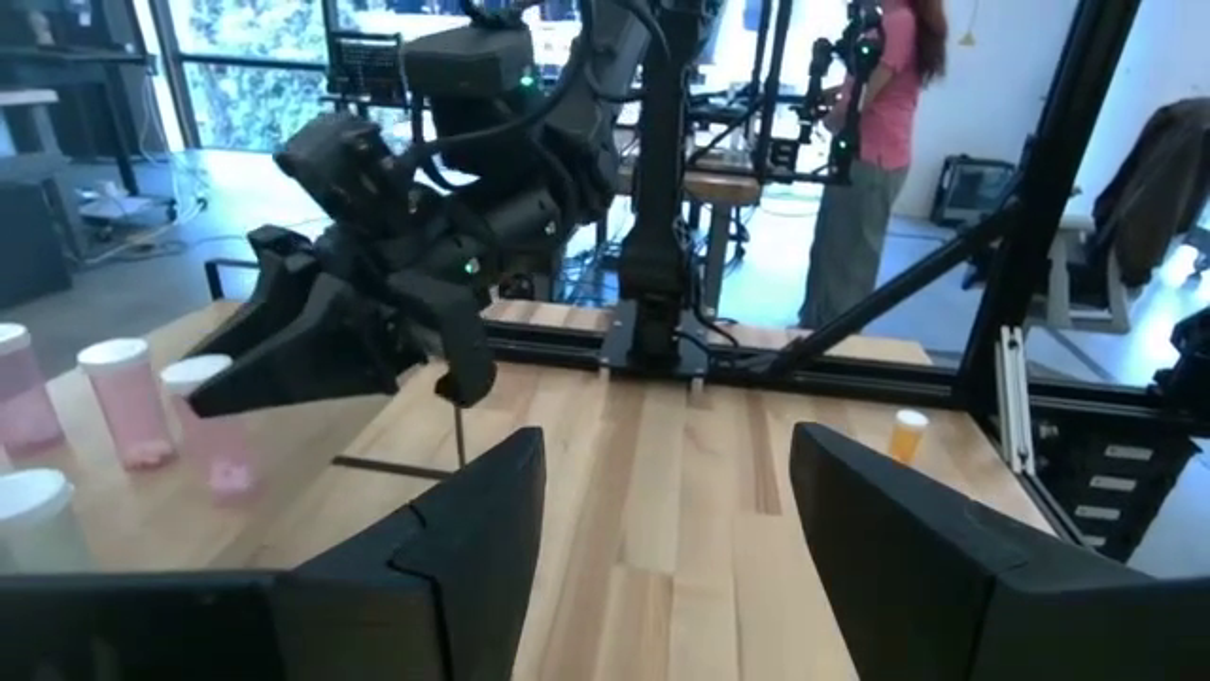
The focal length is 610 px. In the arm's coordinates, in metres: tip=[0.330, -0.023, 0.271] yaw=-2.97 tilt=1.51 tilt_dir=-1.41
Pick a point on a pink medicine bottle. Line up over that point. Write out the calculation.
Pink medicine bottle: at (116, 360)
Where the gripper would land: below the picture
Gap right in the picture ≈ -0.229 m
Gap up in the picture ≈ 0.155 m
Picture right, in the arm's axes = (cos(yaw), sin(yaw)) = (cos(-2.97), sin(-2.97)) = (-0.985, -0.171)
Picture up, in the arm's axes = (-sin(yaw), cos(yaw)) = (0.171, -0.985)
Move = gap right × picture right + gap up × picture up = -0.229 × (-0.985, -0.171) + 0.155 × (0.171, -0.985) = (0.252, -0.114) m
Goal = tip + move = (0.330, -0.023) + (0.252, -0.114) = (0.582, -0.137) m
Length of the move = √(0.252² + (-0.114)²) = 0.277 m
Already lined up (within 0.02 m)? 0.277 ≥ 0.02, so no
